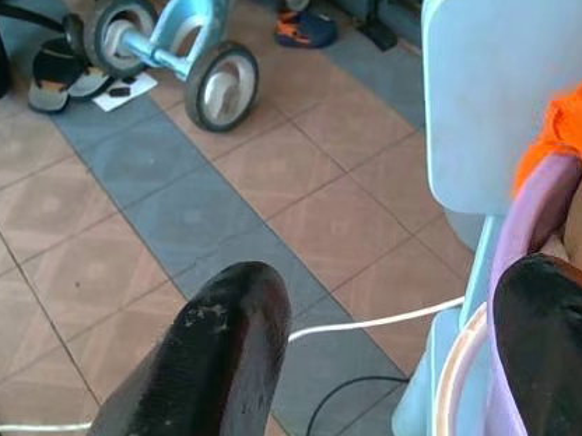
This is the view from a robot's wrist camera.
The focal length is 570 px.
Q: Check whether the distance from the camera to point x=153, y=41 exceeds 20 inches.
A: Yes.
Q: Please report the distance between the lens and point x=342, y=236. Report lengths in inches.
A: 40.4 inches.
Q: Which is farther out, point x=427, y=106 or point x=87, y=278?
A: Point x=87, y=278.
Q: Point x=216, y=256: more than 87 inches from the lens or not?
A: No.
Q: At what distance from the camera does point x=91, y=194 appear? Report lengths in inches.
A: 44.4 inches.
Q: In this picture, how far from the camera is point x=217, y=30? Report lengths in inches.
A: 46.5 inches.
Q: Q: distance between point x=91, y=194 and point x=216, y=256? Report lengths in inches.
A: 11.4 inches.
